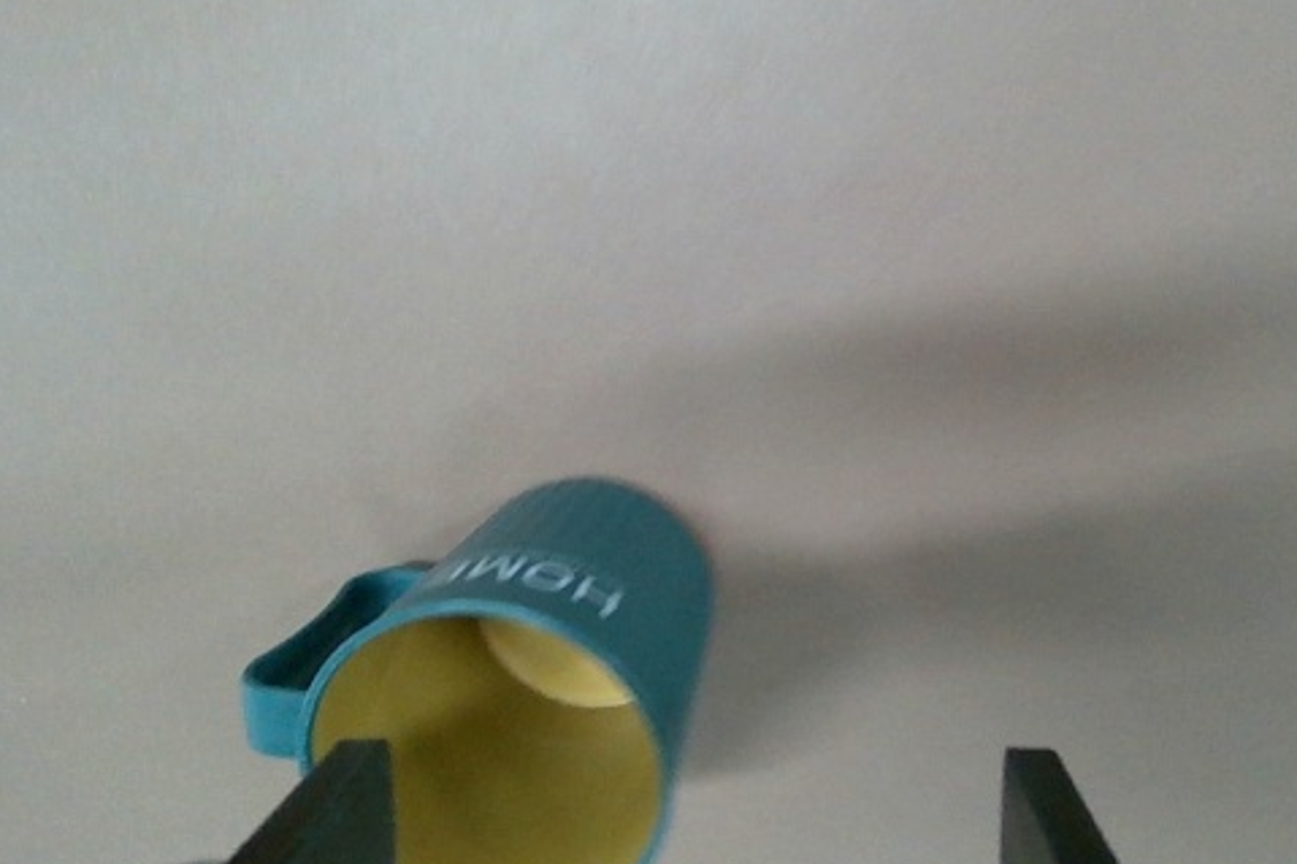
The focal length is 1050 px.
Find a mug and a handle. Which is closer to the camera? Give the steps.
Mug: at (518, 667), depth: about 30.6 cm
Handle: at (272, 686), depth: about 26.4 cm
Comparison: 26.4 < 30.6
Closer: handle
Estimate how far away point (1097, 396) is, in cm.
29.2
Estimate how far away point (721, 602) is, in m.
0.313
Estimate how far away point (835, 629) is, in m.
0.312
